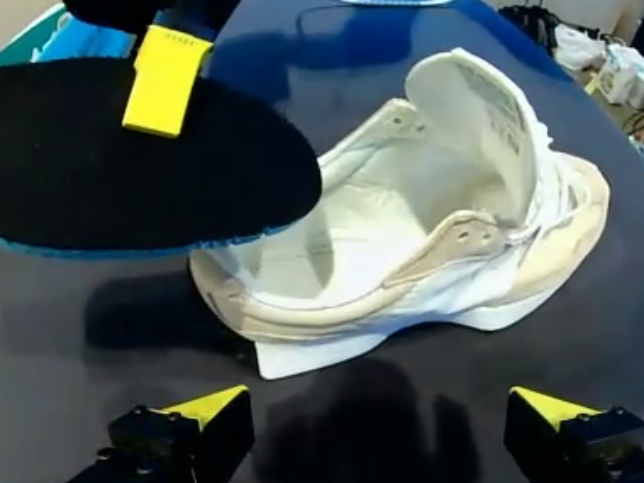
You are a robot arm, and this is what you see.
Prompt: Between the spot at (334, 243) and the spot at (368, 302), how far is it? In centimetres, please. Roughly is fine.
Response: 6

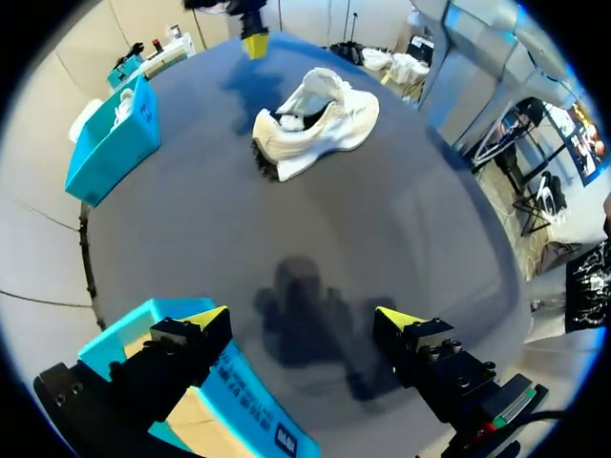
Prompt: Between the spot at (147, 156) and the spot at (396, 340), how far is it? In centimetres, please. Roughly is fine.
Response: 60

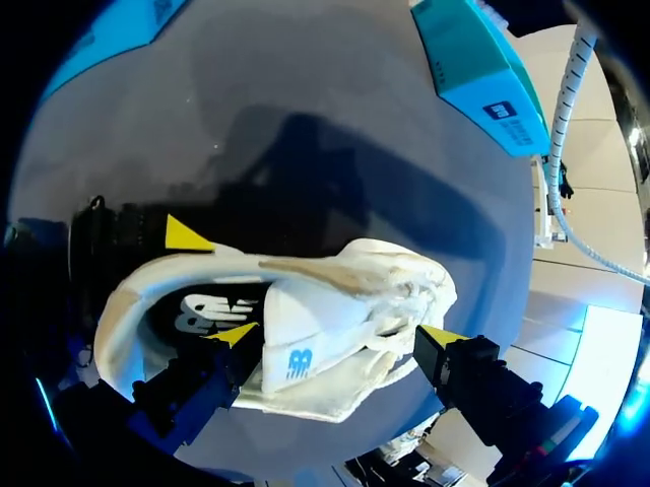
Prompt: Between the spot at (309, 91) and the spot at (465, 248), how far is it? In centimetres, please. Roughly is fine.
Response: 31

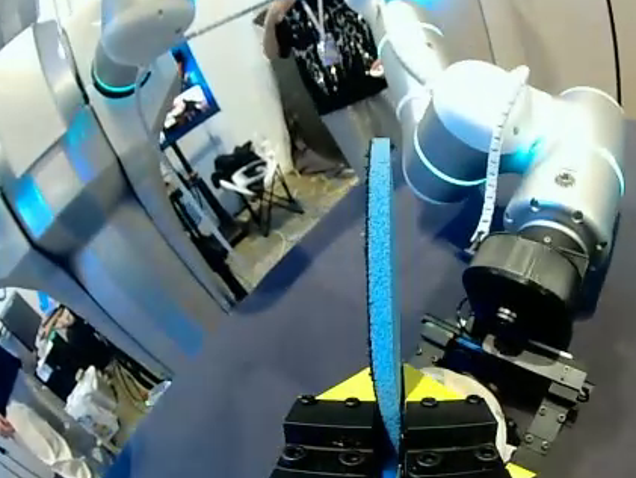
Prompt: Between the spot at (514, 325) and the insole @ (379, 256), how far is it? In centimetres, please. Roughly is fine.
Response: 12

